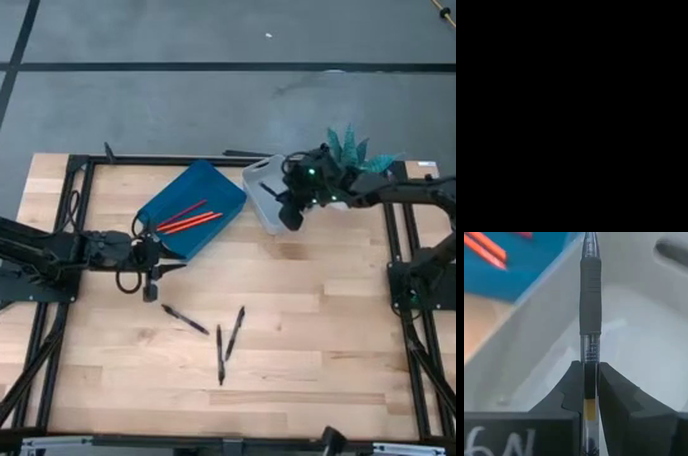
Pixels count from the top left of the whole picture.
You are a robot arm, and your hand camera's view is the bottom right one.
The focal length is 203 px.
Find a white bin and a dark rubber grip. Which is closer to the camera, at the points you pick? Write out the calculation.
White bin: at (651, 350), depth ~ 18.9 cm
Dark rubber grip: at (590, 300), depth ~ 9.1 cm
Depths: 9.1 < 18.9
Closer: dark rubber grip
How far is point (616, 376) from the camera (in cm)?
8.8
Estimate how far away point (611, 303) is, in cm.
21.0
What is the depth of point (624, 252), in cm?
17.6
